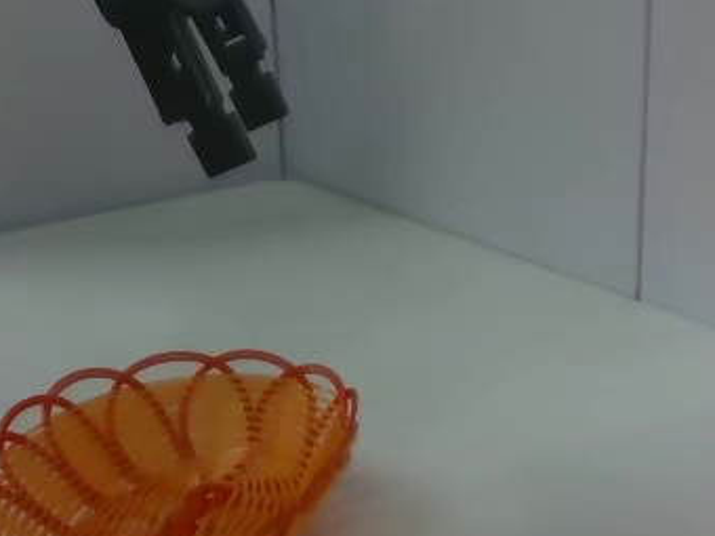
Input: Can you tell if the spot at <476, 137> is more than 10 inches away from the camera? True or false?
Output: true
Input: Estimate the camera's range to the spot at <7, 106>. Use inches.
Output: 34.7
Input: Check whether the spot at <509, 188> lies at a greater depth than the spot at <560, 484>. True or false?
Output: true
